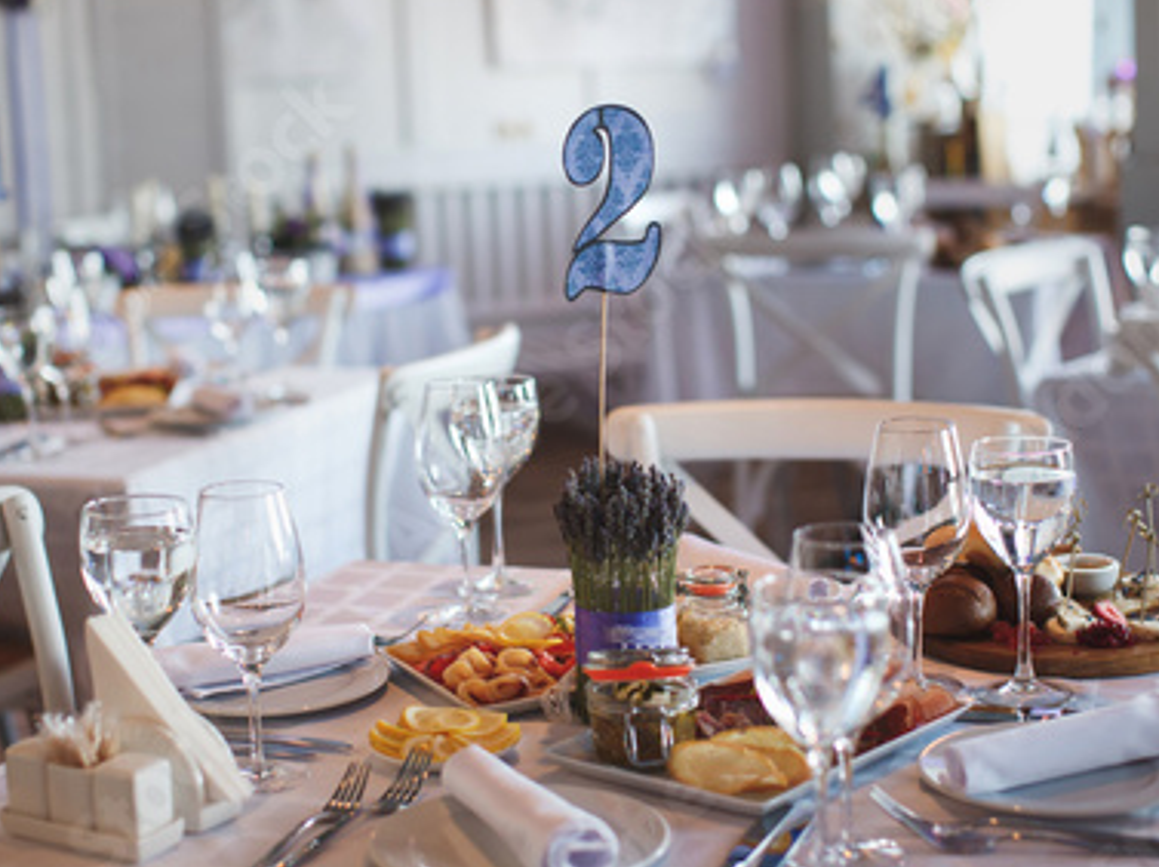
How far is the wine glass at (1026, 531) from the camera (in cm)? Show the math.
Opposite edges: (1021, 436), (1021, 711)
Actual size ≈ 21.3 cm
Apparent size = 711 − 436 = 275 px
Focal length ≈ 1810 px
Distance from the camera = focal length × actual size / apparent size = 1810 × 21.3 / 275 = 140.2 cm
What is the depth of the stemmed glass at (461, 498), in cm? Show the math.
Opposite edges: (458, 379), (458, 623)
Actual size ≈ 23.2 cm
Apparent size = 623 − 379 = 244 px
Distance from the camera = focal length × actual size / apparent size = 1810 × 23.2 / 244 = 172.1 cm
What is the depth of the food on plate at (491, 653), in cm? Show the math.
Opposite edges: (391, 659), (573, 629)
Actual size ≈ 15.3 cm
Apparent size = √((573 − 391)² + (659 − 629)²) = 184 px
Distance from the camera = focal length × actual size / apparent size = 1810 × 15.3 / 184 = 150.5 cm
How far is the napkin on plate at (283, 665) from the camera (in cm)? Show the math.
Opposite edges: (161, 666), (375, 636)
Actual size ≈ 18.0 cm
Apparent size = √((375 − 161)² + (666 − 636)²) = 216 px
Distance from the camera = focal length × actual size / apparent size = 1810 × 18.0 / 216 = 150.8 cm
